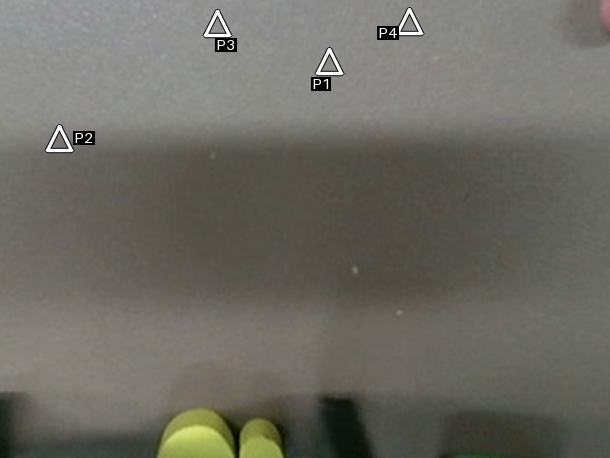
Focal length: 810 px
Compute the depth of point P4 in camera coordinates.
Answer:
~14.4 cm
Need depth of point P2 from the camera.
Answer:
~14.3 cm
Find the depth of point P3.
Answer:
~14.1 cm
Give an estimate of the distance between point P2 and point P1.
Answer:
~5.1 cm
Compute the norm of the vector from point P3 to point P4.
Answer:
~3.4 cm
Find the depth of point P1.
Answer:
~14.5 cm
